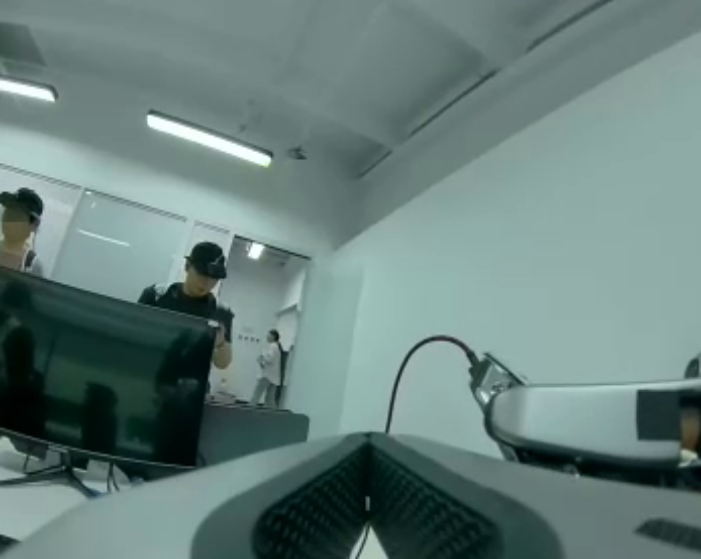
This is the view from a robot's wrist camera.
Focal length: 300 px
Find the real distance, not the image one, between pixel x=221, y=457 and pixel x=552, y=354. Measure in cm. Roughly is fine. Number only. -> 122
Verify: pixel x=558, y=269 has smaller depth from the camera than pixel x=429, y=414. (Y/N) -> Y
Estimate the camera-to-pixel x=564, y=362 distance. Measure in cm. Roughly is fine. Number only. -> 100
